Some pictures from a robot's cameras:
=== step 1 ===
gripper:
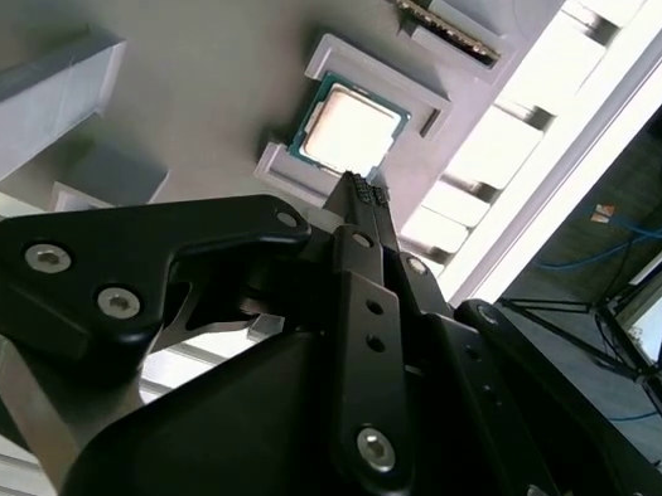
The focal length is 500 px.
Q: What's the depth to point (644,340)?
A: The depth is 124 cm.
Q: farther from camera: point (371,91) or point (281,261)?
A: Point (371,91).
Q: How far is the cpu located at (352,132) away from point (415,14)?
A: About 5 cm.
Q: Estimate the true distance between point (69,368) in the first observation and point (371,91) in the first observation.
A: My estimate is 16 cm.
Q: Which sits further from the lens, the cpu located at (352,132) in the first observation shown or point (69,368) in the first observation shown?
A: The cpu located at (352,132) in the first observation shown is more distant.
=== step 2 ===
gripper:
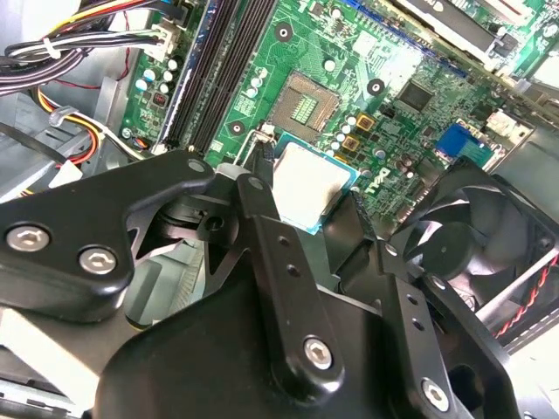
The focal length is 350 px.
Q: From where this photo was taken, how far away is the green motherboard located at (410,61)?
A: 24 cm, roughly.
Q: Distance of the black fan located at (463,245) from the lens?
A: Around 19 cm.
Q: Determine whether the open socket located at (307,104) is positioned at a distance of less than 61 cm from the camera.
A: yes
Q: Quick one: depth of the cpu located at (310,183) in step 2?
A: The camera is 15 cm from the cpu located at (310,183) in step 2.
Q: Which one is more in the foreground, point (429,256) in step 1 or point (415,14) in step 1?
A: It looks like point (415,14) in step 1 is nearer.
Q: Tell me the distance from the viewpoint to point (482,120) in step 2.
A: Approximately 25 cm.
